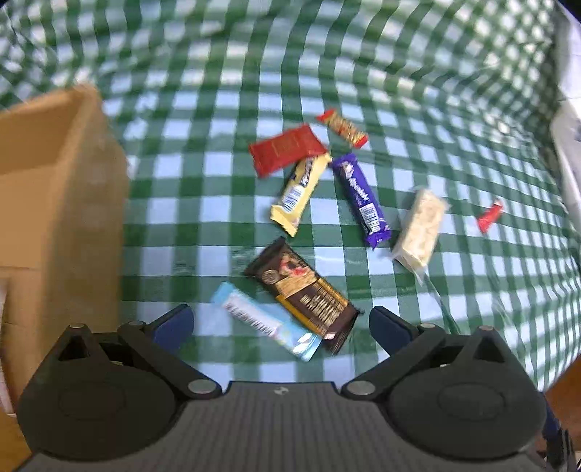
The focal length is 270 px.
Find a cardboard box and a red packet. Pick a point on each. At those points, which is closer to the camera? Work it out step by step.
Cardboard box: pixel (63, 164), depth ≈ 13.6 cm
Red packet: pixel (275, 153), depth ≈ 29.4 cm
Comparison: 13.6 < 29.4
Closer to the camera: cardboard box
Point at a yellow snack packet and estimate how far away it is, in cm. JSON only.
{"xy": [287, 212], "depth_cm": 26.9}
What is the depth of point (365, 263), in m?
0.284
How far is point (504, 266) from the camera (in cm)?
31.9
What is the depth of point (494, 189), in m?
0.368
